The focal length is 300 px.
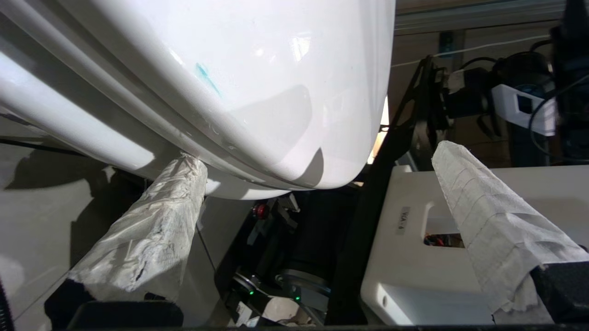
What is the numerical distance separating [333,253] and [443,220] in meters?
0.15

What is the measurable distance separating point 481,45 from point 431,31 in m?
0.18

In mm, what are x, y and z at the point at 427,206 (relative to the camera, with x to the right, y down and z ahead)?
(165, 46, 369)

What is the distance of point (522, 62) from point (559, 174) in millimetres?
286

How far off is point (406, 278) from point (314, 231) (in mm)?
174

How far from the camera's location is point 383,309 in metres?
0.34

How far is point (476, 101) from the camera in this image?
54.1 centimetres

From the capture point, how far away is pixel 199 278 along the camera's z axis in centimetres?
41.8

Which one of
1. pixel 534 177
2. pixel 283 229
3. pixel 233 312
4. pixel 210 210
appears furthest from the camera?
pixel 283 229

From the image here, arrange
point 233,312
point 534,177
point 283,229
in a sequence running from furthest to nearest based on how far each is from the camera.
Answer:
1. point 283,229
2. point 233,312
3. point 534,177

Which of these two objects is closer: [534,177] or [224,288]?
[534,177]

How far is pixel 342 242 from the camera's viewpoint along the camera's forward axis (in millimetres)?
430

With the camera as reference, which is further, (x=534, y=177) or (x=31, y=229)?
(x=31, y=229)

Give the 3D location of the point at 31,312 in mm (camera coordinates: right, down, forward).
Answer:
(-411, 225, 468)

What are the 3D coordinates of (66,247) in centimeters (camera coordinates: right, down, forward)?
(-38.8, 13.2, 50.8)

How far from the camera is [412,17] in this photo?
1091 millimetres

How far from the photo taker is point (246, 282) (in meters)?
0.60

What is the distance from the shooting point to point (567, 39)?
0.44m

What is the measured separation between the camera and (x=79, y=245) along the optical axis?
0.52 meters

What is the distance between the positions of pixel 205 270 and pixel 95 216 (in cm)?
27.1

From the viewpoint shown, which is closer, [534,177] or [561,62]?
[534,177]

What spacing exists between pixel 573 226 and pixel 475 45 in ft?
3.45

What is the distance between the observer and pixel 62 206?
49.4cm
